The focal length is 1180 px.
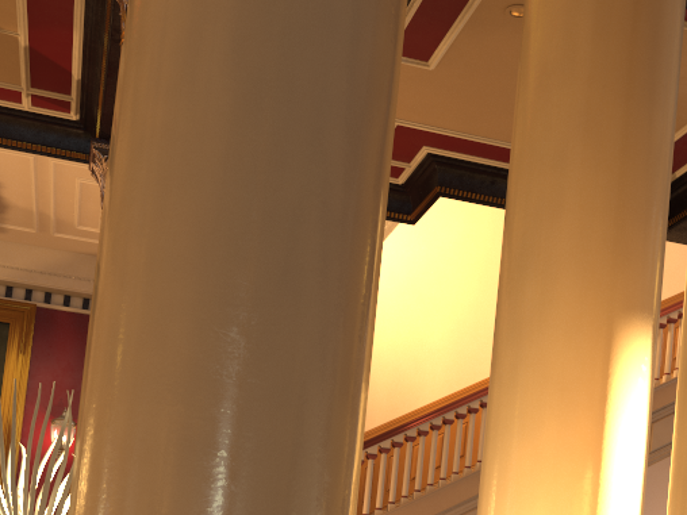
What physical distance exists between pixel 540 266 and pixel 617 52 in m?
0.46

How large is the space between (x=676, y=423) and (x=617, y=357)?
69 cm

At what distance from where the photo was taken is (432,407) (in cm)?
1611

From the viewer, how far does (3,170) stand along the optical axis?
12.6 meters

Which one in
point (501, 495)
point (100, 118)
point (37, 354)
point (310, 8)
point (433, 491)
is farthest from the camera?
point (37, 354)

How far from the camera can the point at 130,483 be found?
1.31 metres

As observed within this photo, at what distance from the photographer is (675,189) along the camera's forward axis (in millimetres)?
10865

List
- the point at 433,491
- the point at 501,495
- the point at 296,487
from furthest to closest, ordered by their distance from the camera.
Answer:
the point at 433,491, the point at 501,495, the point at 296,487

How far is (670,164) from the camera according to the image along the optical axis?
2.59 meters

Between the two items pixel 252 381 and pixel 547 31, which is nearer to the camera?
pixel 252 381

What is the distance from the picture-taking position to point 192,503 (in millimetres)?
1285

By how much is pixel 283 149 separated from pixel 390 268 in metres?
15.1

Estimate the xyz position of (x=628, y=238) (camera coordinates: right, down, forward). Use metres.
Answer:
(0.58, -0.04, 2.45)

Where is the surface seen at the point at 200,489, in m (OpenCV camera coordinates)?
(-0.16, 0.25, 1.29)

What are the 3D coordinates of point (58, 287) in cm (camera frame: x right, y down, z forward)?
(-345, 39, 1481)

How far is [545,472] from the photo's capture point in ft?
7.55

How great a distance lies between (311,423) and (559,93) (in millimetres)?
1403

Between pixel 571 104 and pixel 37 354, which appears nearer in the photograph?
pixel 571 104

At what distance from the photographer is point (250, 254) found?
1377mm

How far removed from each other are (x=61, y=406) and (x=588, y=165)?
513 inches

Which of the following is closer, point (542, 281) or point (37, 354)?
point (542, 281)

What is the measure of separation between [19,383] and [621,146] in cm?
1308

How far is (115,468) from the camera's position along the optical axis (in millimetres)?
1330
